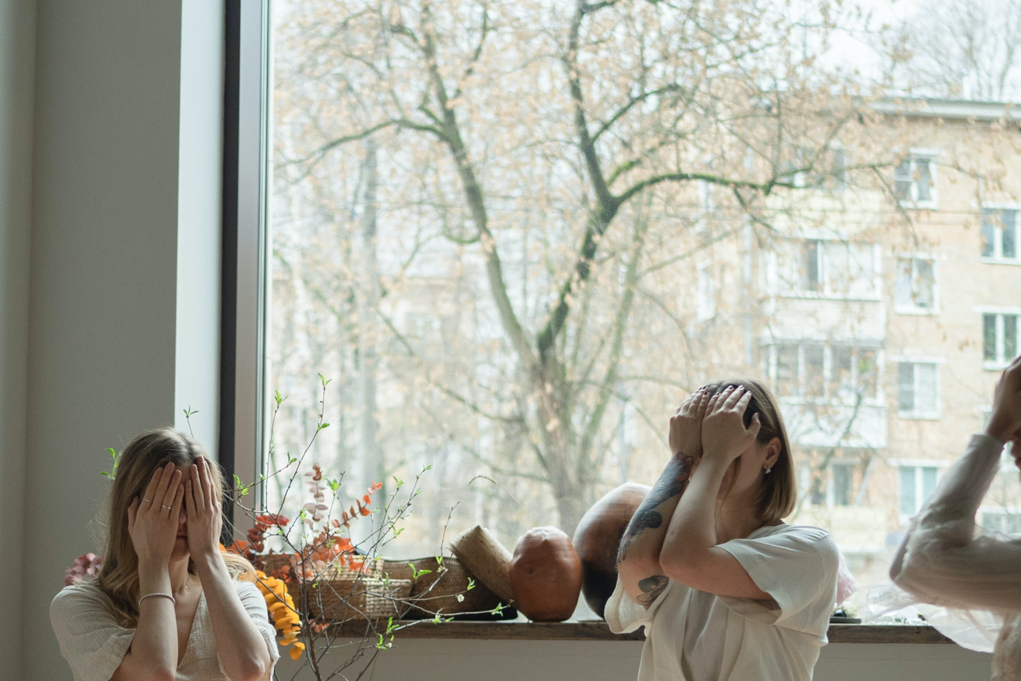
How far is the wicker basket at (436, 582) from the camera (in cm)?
455.1
